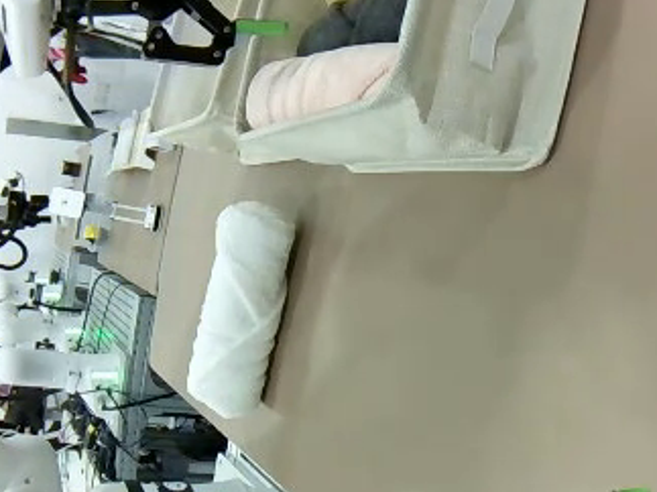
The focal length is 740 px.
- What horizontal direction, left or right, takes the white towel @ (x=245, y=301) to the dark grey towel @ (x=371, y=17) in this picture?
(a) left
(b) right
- b
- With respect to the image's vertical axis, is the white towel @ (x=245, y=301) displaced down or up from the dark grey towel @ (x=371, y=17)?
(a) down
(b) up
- a
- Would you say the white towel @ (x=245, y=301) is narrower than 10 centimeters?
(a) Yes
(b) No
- a
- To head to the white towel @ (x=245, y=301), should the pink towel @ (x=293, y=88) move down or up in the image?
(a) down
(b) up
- a
